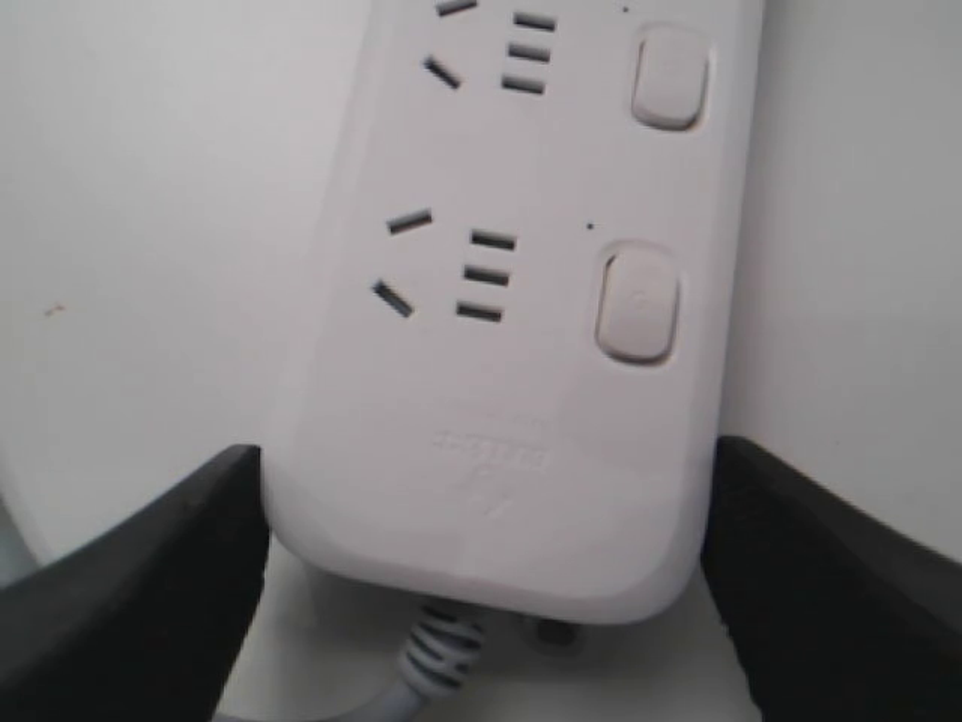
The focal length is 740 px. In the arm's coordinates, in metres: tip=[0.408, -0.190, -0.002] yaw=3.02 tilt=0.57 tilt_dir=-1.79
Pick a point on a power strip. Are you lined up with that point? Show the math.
Power strip: at (511, 378)
Where the gripper would land: (488, 524)
Error right in the image ≈ 0.002 m
Error up in the image ≈ 0.022 m
Image right, in the arm's axes = (cos(yaw), sin(yaw)) = (cos(3.02), sin(3.02)) = (-0.993, 0.121)
Image up, in the arm's axes = (-sin(yaw), cos(yaw)) = (-0.121, -0.993)
Move = error right × image right + error up × image up = 0.002 × (-0.993, 0.121) + 0.022 × (-0.121, -0.993) = (-0.005, -0.022) m
New position = tip + move = (0.408, -0.190) + (-0.005, -0.022) = (0.403, -0.212) m
Length of the move = √((-0.005)² + (-0.022)²) = 0.023 m
Lined up (within 0.02 m)? 0.023 ≥ 0.02, so no
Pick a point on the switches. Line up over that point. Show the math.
Switches: at (639, 301)
Where the gripper would land: (488, 524)
Error right in the image ≈ 0.023 m
Error up in the image ≈ 0.035 m
Image right, in the arm's axes = (cos(yaw), sin(yaw)) = (cos(3.02), sin(3.02)) = (-0.993, 0.121)
Image up, in the arm's axes = (-sin(yaw), cos(yaw)) = (-0.121, -0.993)
Move = error right × image right + error up × image up = 0.023 × (-0.993, 0.121) + 0.035 × (-0.121, -0.993) = (-0.027, -0.032) m
New position = tip + move = (0.408, -0.190) + (-0.027, -0.032) = (0.381, -0.222) m
Length of the move = √((-0.027)² + (-0.032)²) = 0.042 m
Already lined up (within 0.02 m)? 0.042 ≥ 0.02, so no
